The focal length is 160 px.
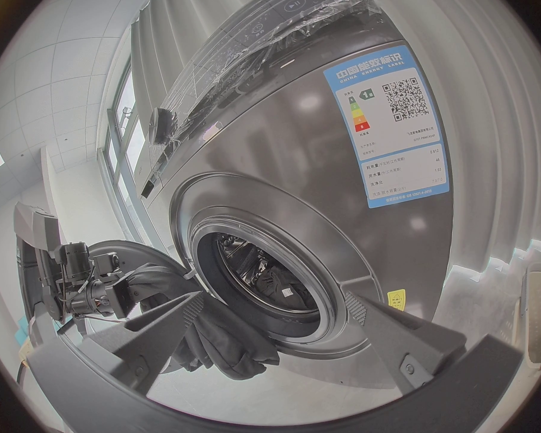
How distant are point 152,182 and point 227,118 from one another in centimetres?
25.0

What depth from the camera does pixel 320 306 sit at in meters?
0.192

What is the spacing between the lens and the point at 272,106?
0.362 ft

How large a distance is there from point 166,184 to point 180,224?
92mm

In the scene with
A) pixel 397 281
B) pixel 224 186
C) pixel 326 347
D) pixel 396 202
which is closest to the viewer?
pixel 396 202

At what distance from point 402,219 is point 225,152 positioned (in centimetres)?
17.6

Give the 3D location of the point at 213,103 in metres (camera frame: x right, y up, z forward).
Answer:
(-0.057, 0.113, 0.129)

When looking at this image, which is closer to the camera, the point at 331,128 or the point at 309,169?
the point at 331,128

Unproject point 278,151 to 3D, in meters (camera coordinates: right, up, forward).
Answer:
(0.007, 0.056, 0.126)

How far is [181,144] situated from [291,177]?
0.518 ft

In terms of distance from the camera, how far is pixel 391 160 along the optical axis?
3.39 inches

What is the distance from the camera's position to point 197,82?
128mm

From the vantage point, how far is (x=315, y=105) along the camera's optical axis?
0.096 metres

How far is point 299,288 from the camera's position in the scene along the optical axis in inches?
15.02

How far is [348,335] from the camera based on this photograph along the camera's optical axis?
193 millimetres

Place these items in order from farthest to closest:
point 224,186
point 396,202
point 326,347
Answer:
point 326,347
point 224,186
point 396,202

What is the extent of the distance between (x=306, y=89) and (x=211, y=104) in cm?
9.6

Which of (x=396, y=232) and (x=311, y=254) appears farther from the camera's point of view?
(x=311, y=254)

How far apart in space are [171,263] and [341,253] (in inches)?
15.44

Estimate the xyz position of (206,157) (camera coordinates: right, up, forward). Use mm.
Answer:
(-76, 70, 170)

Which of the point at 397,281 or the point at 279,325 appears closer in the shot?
the point at 397,281

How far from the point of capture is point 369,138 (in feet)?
0.289

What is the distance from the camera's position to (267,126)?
120 mm
